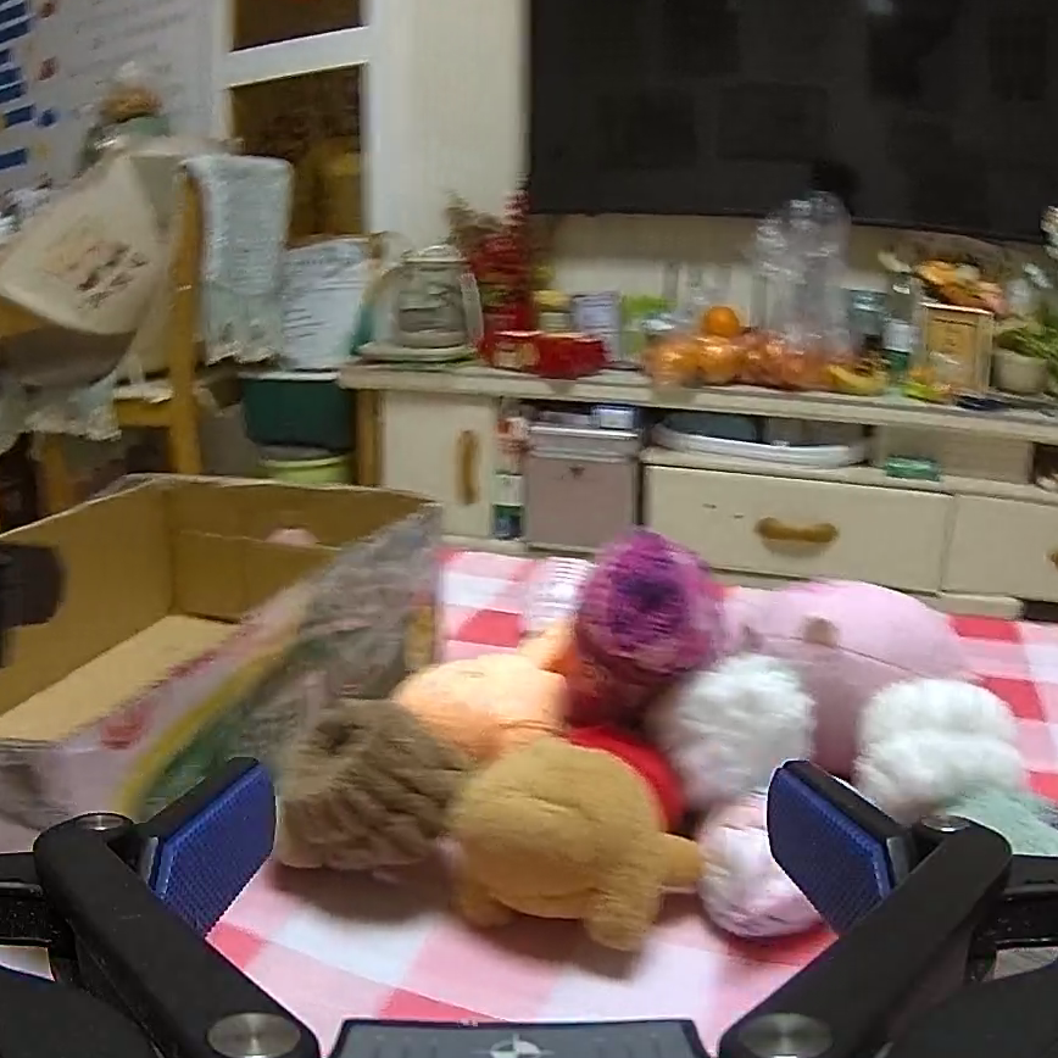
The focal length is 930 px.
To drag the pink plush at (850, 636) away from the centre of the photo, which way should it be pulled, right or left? right
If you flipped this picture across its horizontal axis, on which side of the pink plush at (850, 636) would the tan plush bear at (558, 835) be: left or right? left
